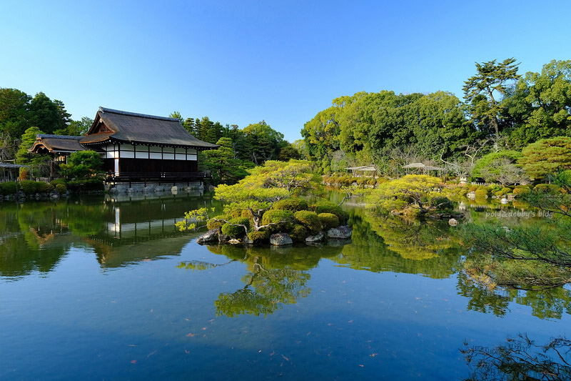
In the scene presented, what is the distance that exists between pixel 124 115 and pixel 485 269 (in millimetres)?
31917

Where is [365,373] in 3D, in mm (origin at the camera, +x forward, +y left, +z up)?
(4059, -1046, -2381)

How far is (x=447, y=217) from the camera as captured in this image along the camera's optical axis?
1596cm

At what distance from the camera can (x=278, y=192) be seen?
11031mm

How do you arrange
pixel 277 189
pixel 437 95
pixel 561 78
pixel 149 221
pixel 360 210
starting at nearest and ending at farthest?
pixel 277 189 < pixel 149 221 < pixel 360 210 < pixel 561 78 < pixel 437 95

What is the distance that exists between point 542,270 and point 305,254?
5.94 m

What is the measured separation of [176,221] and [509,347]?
1324 cm

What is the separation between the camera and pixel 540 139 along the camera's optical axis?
88.3 ft

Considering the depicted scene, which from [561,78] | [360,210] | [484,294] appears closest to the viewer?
[484,294]

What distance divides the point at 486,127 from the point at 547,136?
550 cm

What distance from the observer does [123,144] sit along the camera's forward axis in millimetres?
26547

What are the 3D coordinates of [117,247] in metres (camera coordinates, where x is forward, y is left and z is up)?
(9.98, 5.38, -1.83)

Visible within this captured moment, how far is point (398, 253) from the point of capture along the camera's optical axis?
387 inches

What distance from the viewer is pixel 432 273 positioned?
7918 mm

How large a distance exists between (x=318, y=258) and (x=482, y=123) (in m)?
29.6

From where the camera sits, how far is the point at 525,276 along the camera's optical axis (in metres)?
4.32

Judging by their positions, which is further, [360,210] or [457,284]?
[360,210]

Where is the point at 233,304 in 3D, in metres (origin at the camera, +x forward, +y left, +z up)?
(5.94, 1.00, -2.18)

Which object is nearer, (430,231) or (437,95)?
(430,231)

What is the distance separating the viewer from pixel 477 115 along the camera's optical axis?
99.8 ft

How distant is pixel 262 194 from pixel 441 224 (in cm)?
895

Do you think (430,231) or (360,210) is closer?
(430,231)

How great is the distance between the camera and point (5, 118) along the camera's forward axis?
3425cm
